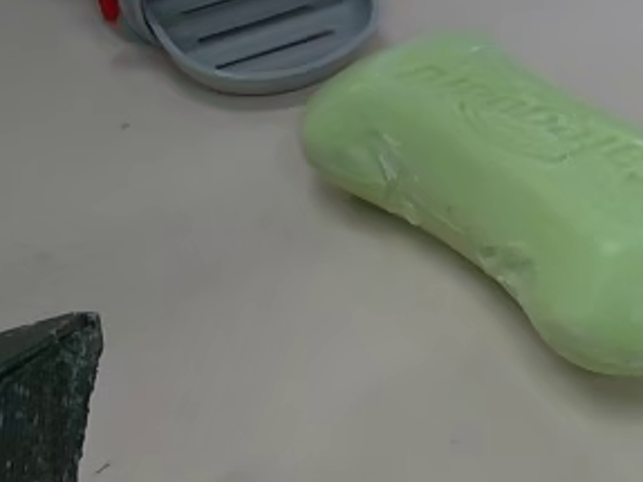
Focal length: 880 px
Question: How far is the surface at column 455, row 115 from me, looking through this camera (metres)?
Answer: 0.156m

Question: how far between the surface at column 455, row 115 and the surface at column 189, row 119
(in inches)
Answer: 2.8in

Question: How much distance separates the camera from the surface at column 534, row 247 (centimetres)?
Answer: 13.7cm

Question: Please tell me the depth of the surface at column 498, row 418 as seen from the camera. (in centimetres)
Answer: 13.8cm

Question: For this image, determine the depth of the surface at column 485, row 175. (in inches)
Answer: 5.8in

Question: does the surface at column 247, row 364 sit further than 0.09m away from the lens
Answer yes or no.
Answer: yes

